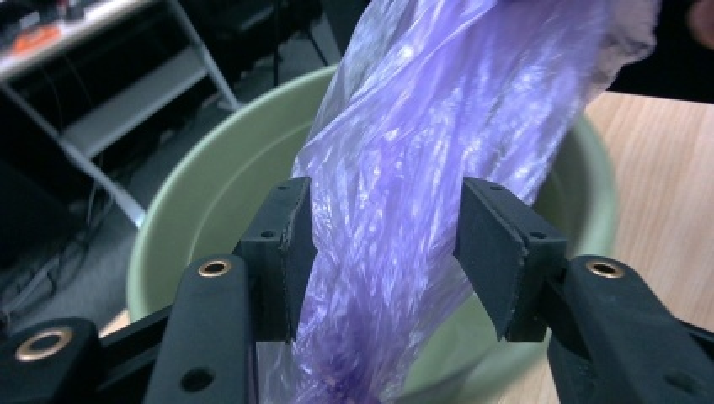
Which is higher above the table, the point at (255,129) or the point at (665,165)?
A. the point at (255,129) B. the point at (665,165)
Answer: A
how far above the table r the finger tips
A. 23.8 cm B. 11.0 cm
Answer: A
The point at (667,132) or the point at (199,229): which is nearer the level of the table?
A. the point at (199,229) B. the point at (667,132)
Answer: B
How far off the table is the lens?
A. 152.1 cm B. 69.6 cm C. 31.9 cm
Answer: C
